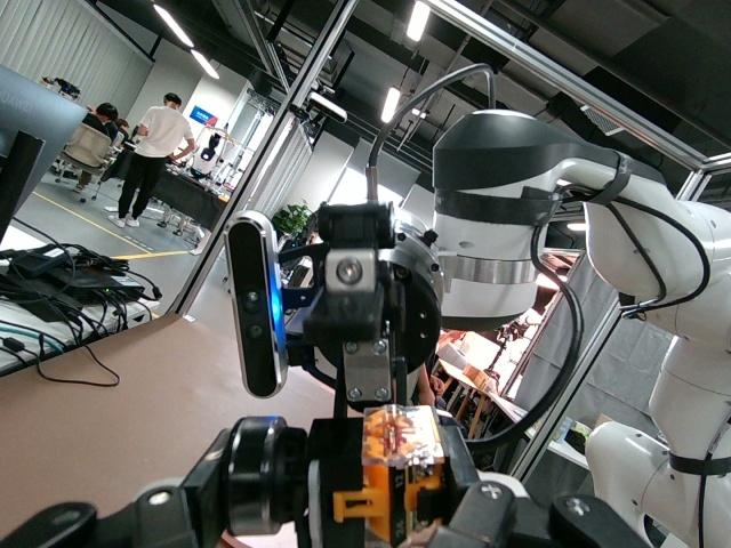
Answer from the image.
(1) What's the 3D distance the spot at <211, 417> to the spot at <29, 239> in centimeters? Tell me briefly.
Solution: Straight line: 75.2 centimeters.
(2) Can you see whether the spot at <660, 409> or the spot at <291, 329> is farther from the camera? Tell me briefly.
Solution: The spot at <660, 409> is further away.
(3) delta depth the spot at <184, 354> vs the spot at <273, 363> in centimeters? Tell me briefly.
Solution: About 88.0 centimeters further away.
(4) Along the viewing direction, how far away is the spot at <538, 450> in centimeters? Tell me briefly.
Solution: It's about 139.8 centimeters away.
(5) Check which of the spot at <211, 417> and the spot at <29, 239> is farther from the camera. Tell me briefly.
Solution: That's the spot at <29, 239>.
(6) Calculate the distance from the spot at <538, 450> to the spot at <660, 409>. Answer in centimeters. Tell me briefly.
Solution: Estimated: 83.2 centimeters.
